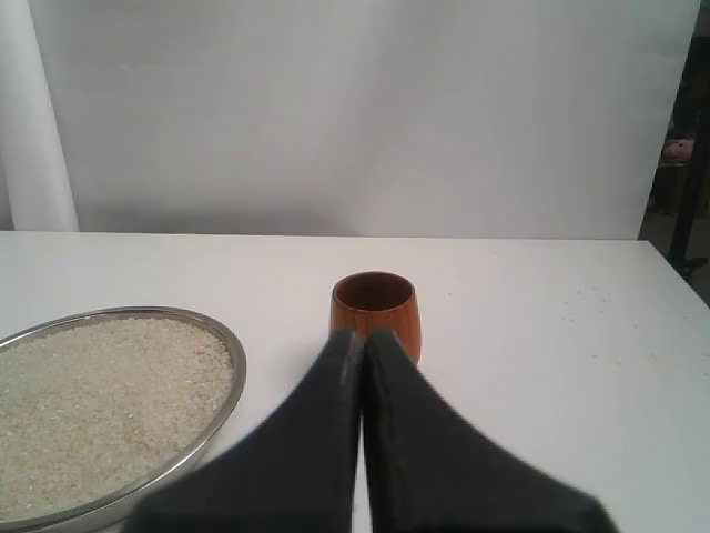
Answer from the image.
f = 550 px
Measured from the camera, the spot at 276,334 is 0.515 m away.
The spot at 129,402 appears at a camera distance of 0.404 m.
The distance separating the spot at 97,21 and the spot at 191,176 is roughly 0.219 m.
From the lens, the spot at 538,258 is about 0.664 m away.
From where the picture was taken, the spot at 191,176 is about 0.765 m away.
